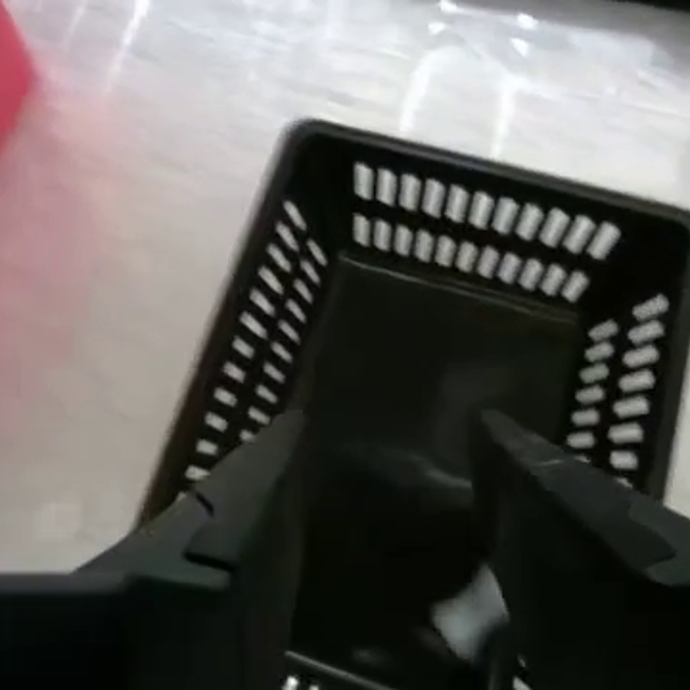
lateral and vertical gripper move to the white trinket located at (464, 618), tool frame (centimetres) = right: 2, down: 8
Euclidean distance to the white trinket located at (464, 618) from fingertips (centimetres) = 10
